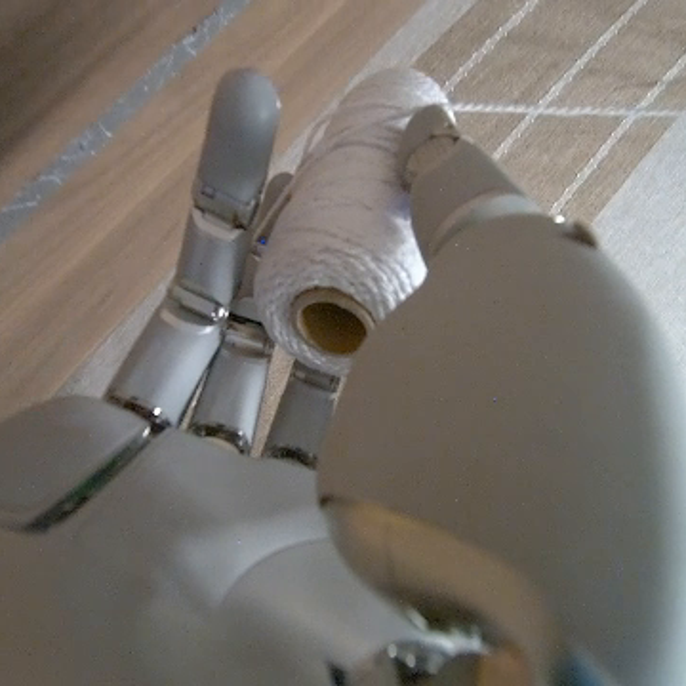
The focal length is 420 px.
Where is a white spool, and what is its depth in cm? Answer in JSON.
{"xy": [340, 273], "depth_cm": 10.1}
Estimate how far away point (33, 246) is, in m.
0.256
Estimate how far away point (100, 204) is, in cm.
28.2
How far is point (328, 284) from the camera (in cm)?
10.3
